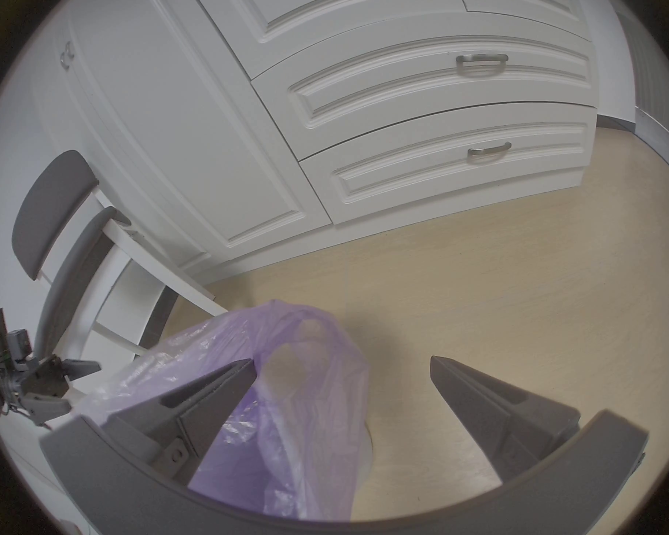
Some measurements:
What's the distance from my viewpoint to the spot at pixel column 262, row 180 in meters?
About 0.394 m.

Give me the range from the camera to the spot at pixel column 364, row 134. (Unit: meters)
Close to 0.311 m.

What is the distance between the camera and the spot at pixel column 389, row 315 in meters?
It's 0.365 m away.

